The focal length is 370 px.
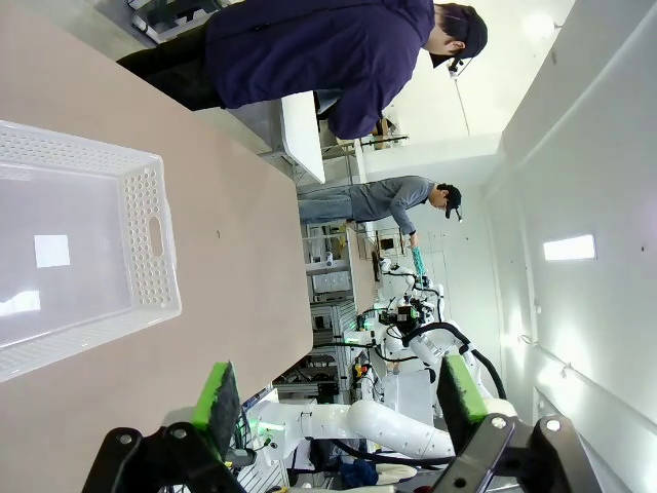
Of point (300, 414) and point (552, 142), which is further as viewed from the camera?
point (552, 142)

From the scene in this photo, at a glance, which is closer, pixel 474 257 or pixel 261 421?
pixel 261 421

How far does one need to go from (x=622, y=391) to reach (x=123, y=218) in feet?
9.139

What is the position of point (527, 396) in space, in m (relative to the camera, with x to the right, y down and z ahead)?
(2.302, 1.676, 3.653)

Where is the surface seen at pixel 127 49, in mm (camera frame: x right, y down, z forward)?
(-1061, -1070, 1564)

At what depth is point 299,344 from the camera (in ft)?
3.554

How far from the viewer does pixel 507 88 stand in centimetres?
351.8

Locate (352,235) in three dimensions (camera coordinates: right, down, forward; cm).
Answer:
(18.9, -12.5, 286.0)

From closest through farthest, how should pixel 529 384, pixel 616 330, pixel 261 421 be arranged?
pixel 261 421 < pixel 616 330 < pixel 529 384

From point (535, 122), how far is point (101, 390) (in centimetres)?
383.5

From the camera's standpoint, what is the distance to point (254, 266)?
0.857 m

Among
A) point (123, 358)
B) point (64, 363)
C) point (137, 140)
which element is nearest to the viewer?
point (64, 363)

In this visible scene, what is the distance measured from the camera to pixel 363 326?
10.166 ft

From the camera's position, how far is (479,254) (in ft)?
15.405

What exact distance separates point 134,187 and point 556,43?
3.226m

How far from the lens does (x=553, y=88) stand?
8.365 feet

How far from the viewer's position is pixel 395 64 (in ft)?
2.747

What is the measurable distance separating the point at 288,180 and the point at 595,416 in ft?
9.101

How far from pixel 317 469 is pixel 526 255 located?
309.5 cm

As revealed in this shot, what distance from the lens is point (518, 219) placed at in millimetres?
3869

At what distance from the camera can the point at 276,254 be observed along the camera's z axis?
1009 millimetres

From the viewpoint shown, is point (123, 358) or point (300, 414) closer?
point (123, 358)

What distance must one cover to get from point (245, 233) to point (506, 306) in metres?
4.491
